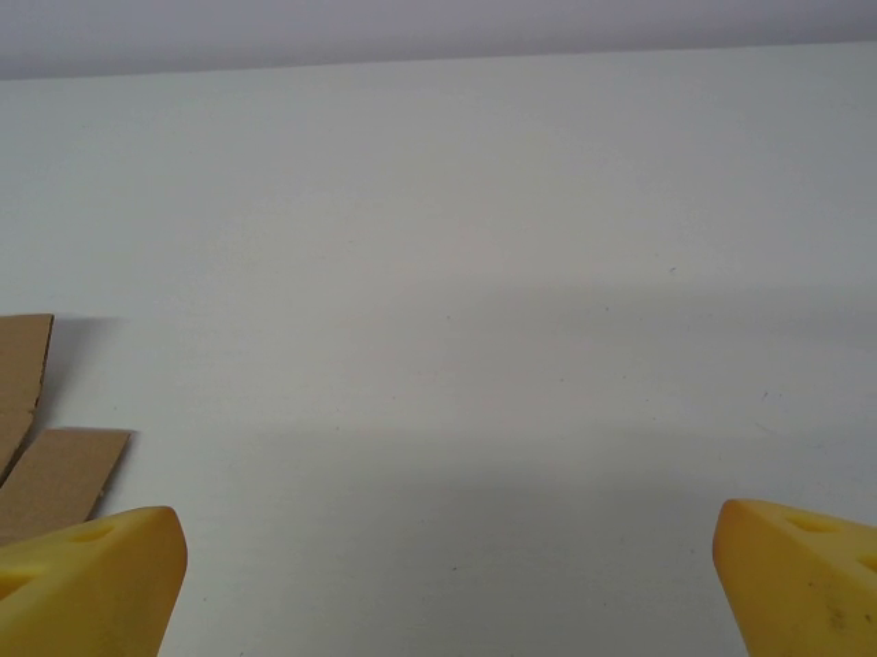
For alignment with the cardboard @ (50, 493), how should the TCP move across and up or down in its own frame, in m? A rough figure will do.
0.14 left and 0.06 down
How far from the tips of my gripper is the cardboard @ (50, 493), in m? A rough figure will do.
0.17
